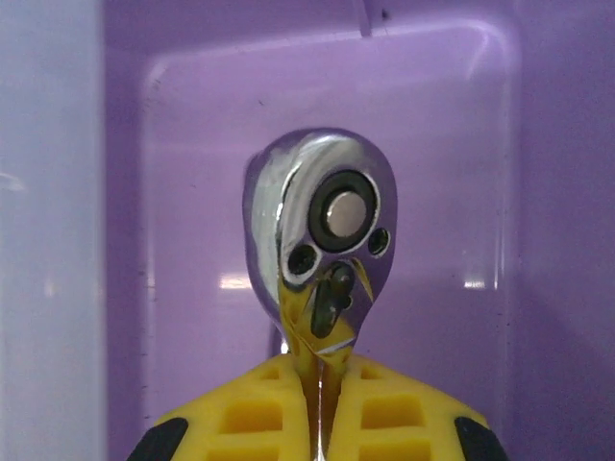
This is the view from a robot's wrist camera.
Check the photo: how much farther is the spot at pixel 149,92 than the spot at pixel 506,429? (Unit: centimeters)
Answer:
approx. 3 cm
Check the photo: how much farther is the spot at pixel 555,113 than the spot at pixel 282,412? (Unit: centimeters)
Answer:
approx. 5 cm
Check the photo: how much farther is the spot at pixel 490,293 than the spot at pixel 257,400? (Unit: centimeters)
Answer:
approx. 5 cm
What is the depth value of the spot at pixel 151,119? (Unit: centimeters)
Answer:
approx. 15 cm
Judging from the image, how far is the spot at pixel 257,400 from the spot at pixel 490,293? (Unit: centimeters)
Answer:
approx. 9 cm
